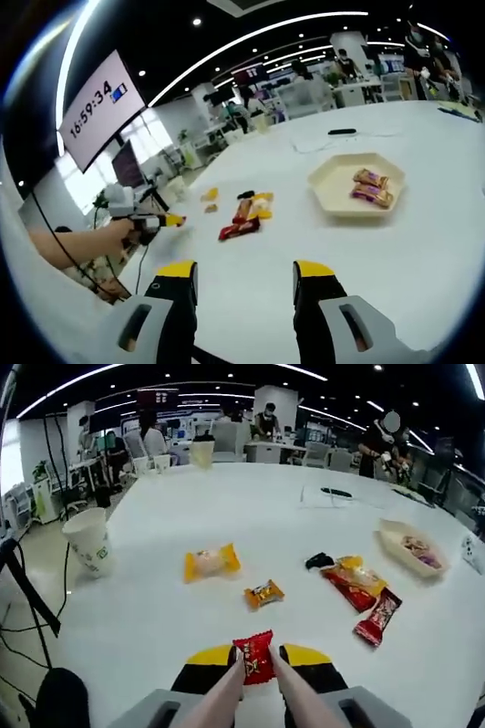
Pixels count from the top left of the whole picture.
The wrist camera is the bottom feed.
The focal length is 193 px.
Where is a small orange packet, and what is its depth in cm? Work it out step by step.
Pixel: (264, 593)
Opposite edges: (245, 602), (279, 588)
Apparent span = √((279 − 245)² + (602 − 588)²) = 37 px
True span ≈ 4.2 cm
Distance = focal length × true span ÷ apparent span = 193 × 4.2 ÷ 37 = 21.9 cm
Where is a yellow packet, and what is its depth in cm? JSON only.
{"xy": [211, 562], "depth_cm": 23.8}
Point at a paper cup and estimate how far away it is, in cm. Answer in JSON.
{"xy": [90, 543], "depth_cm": 17.8}
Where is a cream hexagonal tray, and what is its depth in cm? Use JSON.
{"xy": [396, 534], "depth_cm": 40.3}
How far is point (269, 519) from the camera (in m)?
0.39
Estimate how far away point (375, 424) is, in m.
1.18
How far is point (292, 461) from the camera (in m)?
2.93
